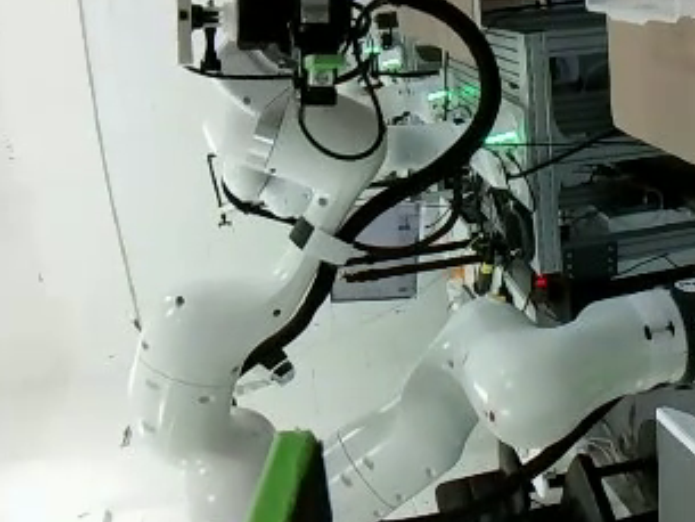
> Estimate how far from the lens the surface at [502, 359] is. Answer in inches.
Depth: 31.7 inches.
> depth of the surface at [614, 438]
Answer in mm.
The depth is 3173 millimetres.
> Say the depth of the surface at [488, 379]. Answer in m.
Maybe 0.807 metres.
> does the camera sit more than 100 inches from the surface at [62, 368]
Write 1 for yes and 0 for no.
1
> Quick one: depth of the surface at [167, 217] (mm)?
It's roughly 3921 millimetres from the lens.
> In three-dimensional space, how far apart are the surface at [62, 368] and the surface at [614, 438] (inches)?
That's roughly 106.8 inches.
